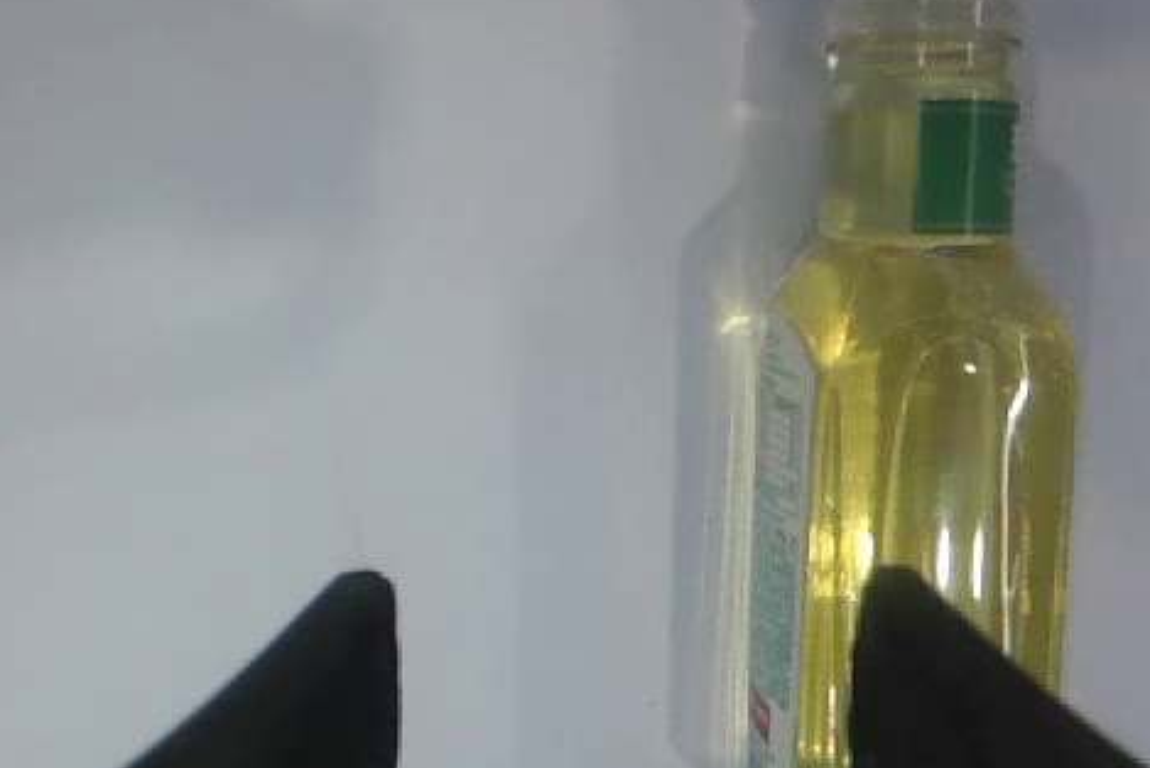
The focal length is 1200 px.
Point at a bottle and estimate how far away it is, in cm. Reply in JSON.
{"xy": [915, 386], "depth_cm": 24.6}
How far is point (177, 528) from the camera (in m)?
0.288
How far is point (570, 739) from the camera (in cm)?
30.6
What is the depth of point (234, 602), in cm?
29.1
